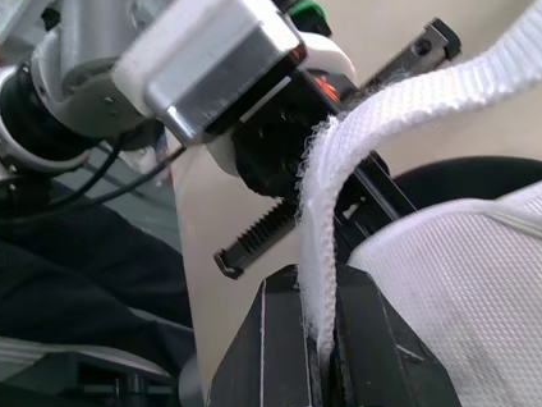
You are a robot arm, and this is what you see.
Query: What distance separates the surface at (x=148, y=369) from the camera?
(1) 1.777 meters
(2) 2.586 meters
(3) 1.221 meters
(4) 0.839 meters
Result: 4
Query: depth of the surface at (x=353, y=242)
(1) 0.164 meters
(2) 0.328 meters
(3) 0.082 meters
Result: 1
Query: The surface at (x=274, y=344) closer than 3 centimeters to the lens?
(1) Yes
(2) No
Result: 2
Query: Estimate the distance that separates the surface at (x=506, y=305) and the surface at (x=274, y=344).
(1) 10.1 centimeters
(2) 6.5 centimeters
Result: 2
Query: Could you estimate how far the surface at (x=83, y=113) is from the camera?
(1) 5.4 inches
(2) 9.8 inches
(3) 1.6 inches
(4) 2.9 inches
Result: 2
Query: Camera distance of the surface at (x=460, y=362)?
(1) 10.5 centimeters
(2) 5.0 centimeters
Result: 1
